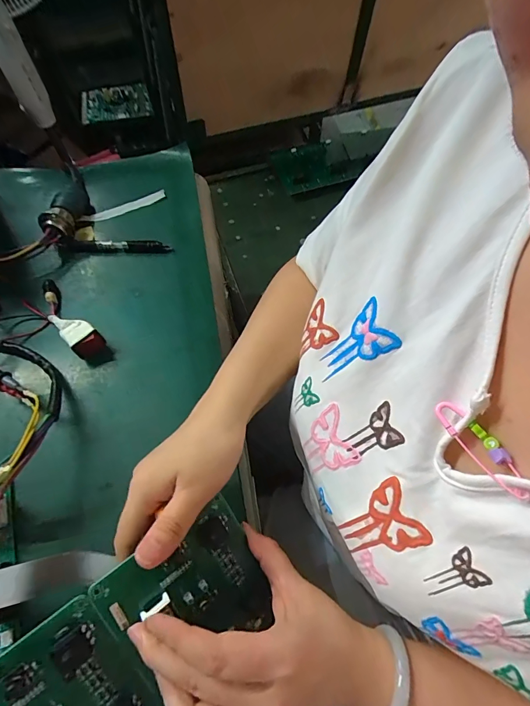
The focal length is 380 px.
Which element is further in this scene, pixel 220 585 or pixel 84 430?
pixel 84 430

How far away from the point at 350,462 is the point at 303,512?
11.00 inches

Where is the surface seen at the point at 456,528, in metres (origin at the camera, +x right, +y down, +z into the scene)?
(0.104, 0.096, 0.205)

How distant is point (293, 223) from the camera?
0.903 metres

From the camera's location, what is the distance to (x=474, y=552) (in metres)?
0.197

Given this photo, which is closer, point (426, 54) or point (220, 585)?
point (220, 585)

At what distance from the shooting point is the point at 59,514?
34.9 centimetres

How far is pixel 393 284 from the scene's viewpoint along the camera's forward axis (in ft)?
0.796

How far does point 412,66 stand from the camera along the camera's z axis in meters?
0.858

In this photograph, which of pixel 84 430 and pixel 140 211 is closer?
pixel 84 430

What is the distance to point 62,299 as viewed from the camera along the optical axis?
447mm

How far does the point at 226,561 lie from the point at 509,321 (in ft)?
0.797

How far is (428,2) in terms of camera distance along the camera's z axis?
2.442ft

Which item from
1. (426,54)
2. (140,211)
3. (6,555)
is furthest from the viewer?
(426,54)

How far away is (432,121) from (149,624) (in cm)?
34.3

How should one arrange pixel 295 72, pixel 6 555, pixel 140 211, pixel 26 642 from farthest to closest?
pixel 295 72 → pixel 140 211 → pixel 6 555 → pixel 26 642

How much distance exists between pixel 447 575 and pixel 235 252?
765mm

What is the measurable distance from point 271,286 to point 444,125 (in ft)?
0.695

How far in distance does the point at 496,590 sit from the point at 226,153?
1226mm

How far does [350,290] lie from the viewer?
0.269m

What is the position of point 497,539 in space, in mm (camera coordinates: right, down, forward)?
(117, 94, 188)

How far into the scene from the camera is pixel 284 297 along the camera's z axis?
0.375 metres

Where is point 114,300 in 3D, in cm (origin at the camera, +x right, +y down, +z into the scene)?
(-18.2, -6.4, 45.4)
